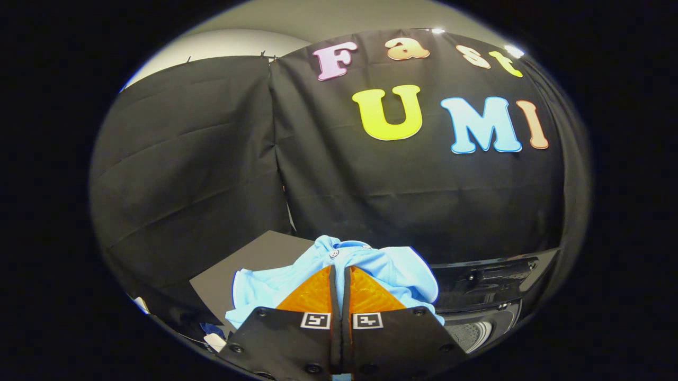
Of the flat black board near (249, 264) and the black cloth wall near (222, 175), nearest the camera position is the flat black board.
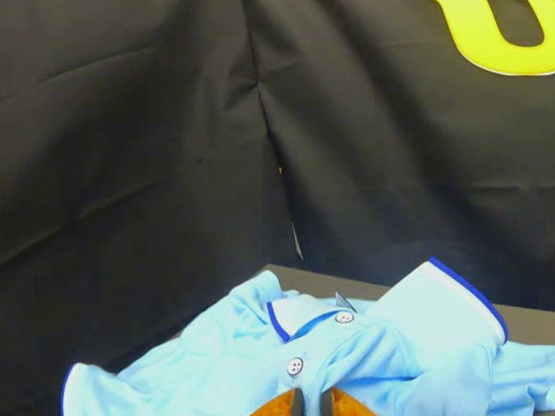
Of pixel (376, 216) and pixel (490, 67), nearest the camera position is pixel (490, 67).
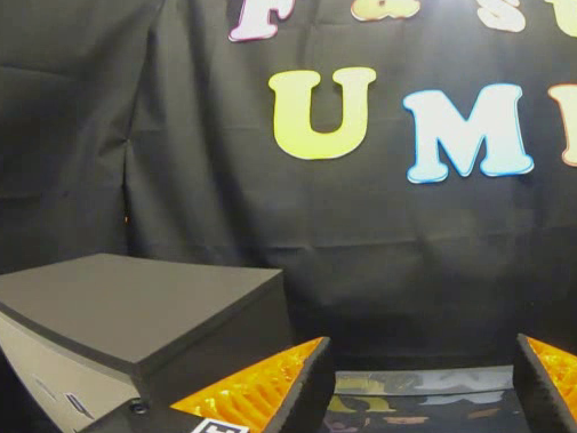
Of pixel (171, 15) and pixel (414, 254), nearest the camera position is pixel (414, 254).
